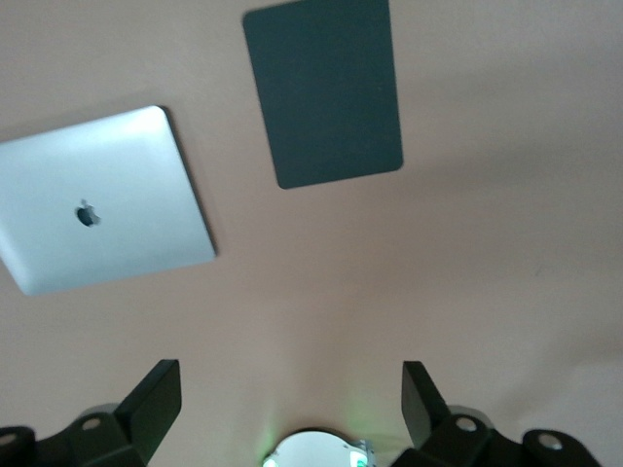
the surface at [70, 341] distance from the surface at [342, 66]: 58.7 cm
the surface at [342, 66] depth: 43.7 cm
deeper object, the surface at [14, 250] vs the surface at [515, 45]: the surface at [14, 250]
line length the surface at [14, 250] to the surface at [20, 280]: 5.0 cm
the surface at [457, 235] observed depth: 52.2 cm
the surface at [69, 319] z distance from camera: 58.8 cm
range the surface at [515, 45] to the surface at [69, 319]: 72.5 cm
measured depth of the surface at [70, 341]: 60.5 cm
